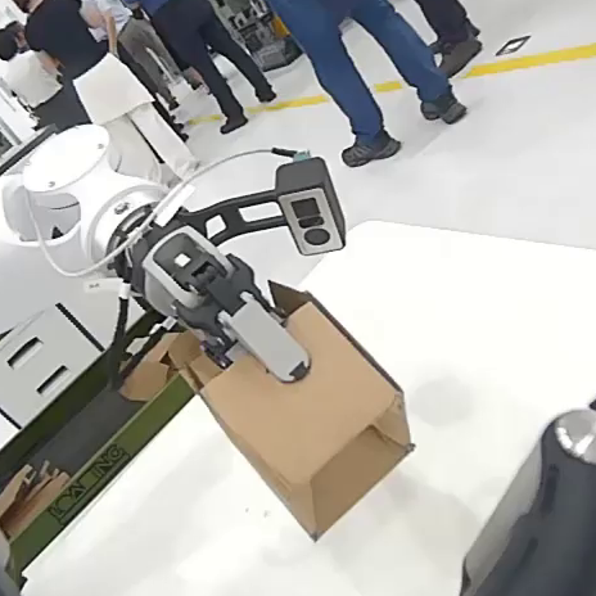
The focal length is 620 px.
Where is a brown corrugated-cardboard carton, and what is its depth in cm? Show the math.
Position in the image: (328, 436)
Endpoints: (236, 445), (356, 344)
Size in pixels = sqrt((356 - 236)**2 + (445 - 344)**2) = 157 px
Actual size ~ 8.3 cm
Depth = focal length * actual size / size in pixels = 620 * 8.3 / 157 = 32.8 cm
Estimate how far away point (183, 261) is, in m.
0.36
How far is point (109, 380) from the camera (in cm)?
130.3
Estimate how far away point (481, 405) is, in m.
0.47
